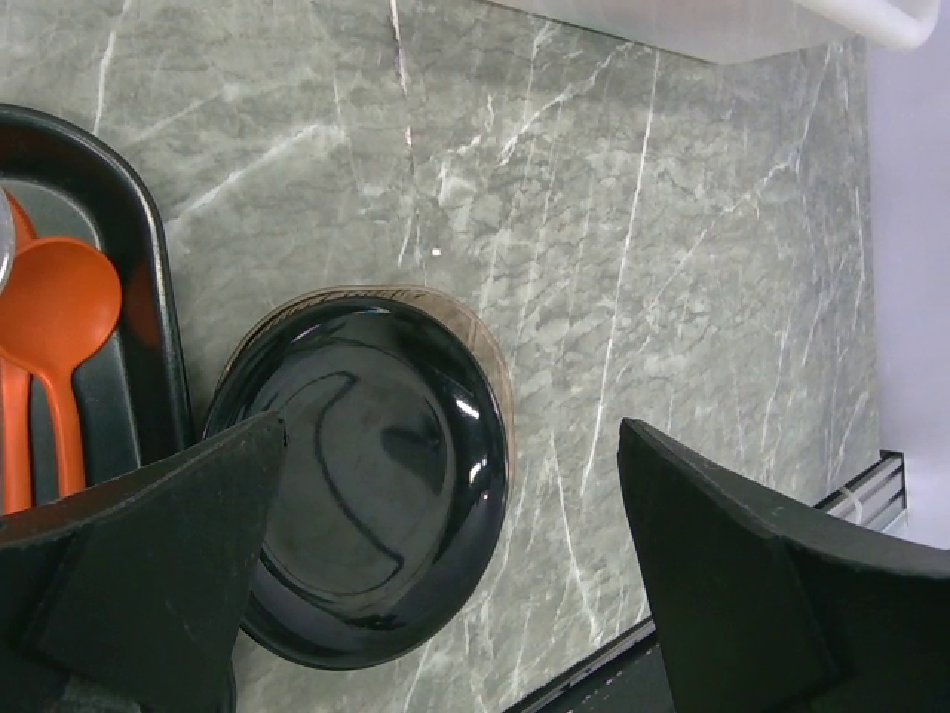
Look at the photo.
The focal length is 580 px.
Is the black tray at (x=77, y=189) less than 10 cm from where the fingers end? Yes or no?
Answer:
no
To get my fingers lined up with the white plastic bin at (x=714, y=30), which way and how far do I move sideways (centimeters)?
Answer:
15.1 cm to the right
Looking at the image, is the dark plate at (x=388, y=513) situated on the gripper's left or right?
Answer:
left
how far do I still have to push forward to be even with the white plastic bin
Measure in centimeters.
Answer:
30.4 cm
